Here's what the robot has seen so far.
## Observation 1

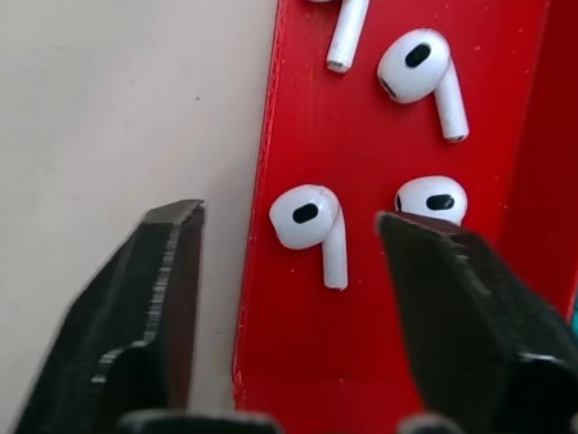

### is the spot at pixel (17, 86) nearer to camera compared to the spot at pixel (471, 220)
yes

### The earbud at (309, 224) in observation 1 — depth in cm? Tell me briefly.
Looks like 12.4 cm.

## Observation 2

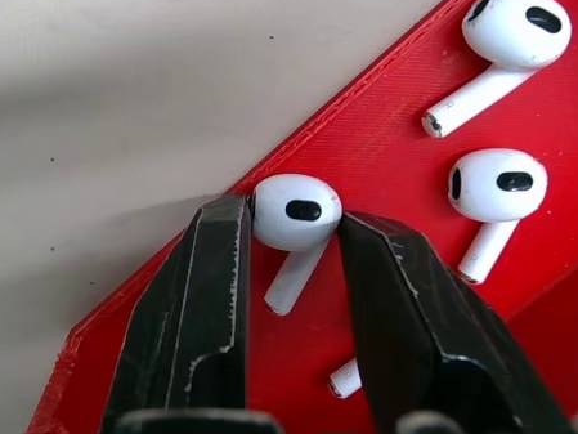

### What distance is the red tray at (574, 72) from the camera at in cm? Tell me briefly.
It's roughly 10.4 cm from the lens.

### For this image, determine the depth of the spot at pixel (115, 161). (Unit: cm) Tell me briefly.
The spot at pixel (115, 161) sits about 9.7 cm away.

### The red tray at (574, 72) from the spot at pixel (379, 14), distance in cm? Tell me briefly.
approx 4.3 cm

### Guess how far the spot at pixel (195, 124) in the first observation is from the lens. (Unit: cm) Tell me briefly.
It's about 12.4 cm away.

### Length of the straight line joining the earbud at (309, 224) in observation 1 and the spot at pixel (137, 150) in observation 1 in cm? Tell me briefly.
4.6 cm

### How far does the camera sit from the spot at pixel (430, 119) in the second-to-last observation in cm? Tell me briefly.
I'd estimate 13.3 cm.

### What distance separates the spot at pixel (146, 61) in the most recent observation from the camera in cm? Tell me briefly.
Close to 9.1 cm.

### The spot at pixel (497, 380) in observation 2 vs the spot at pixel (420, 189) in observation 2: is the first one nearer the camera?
yes

